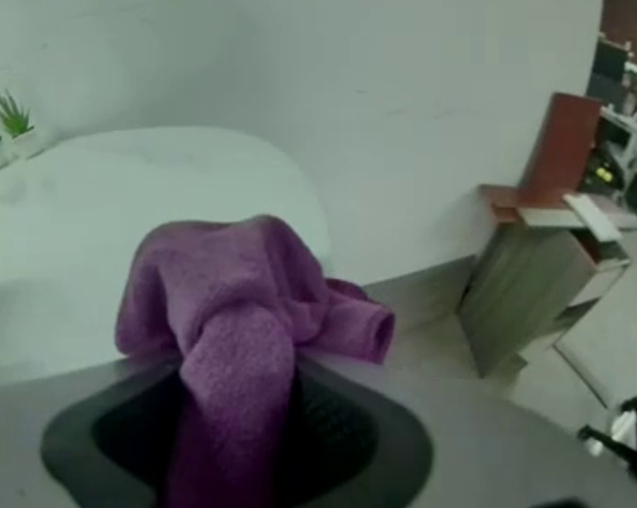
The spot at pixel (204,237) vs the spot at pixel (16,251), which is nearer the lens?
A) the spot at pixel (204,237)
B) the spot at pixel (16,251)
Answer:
A)
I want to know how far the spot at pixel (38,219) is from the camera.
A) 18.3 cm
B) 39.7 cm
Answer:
A)
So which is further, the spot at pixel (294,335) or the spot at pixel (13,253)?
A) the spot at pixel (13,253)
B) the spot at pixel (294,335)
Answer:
A)
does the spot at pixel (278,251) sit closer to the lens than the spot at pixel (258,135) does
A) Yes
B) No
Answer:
A)
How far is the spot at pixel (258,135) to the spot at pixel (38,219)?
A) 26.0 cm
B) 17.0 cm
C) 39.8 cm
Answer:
C)
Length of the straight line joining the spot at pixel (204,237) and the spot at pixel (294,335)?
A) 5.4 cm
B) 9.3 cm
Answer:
A)
